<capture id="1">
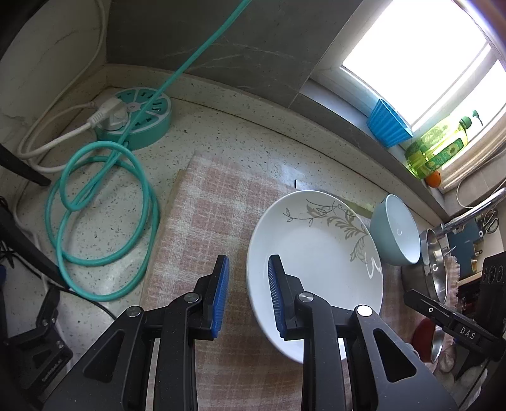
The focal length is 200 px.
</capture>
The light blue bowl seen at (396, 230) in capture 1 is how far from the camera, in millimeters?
249
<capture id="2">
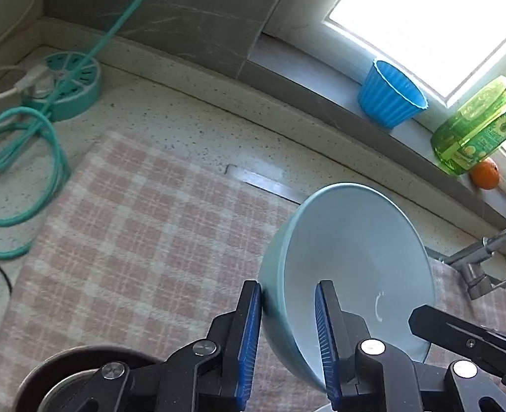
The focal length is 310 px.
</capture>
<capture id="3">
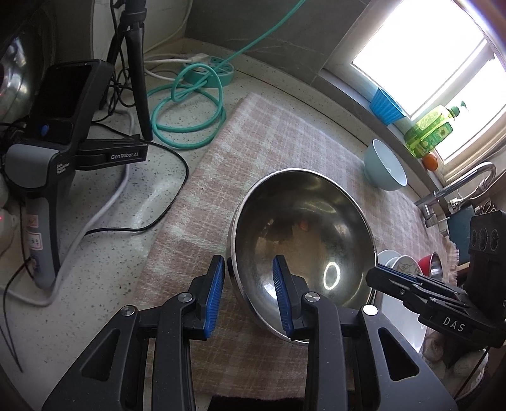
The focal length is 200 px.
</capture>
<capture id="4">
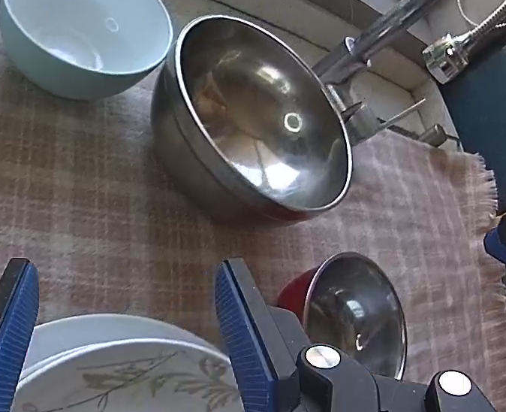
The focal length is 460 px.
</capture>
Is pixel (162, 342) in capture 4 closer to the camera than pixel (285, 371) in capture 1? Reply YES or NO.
NO.
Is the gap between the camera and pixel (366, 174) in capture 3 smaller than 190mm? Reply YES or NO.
NO.
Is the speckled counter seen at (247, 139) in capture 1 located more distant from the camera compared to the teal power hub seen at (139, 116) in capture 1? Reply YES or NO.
YES.
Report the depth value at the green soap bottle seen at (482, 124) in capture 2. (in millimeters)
379
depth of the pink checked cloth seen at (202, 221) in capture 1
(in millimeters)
172
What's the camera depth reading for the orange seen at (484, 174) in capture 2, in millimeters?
472
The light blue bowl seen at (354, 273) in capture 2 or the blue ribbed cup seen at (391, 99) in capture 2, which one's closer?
light blue bowl
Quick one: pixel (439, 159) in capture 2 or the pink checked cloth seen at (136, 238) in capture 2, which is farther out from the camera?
pixel (439, 159) in capture 2
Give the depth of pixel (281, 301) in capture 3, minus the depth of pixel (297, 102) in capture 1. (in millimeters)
-198
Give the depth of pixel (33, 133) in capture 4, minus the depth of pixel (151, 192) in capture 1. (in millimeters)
51
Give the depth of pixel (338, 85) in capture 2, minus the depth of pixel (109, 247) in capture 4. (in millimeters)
194
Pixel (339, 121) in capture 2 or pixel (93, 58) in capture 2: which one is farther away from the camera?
pixel (339, 121) in capture 2
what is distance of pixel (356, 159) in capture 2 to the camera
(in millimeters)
464
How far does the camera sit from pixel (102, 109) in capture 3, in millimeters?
220
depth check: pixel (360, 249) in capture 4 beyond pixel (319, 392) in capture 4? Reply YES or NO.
YES.
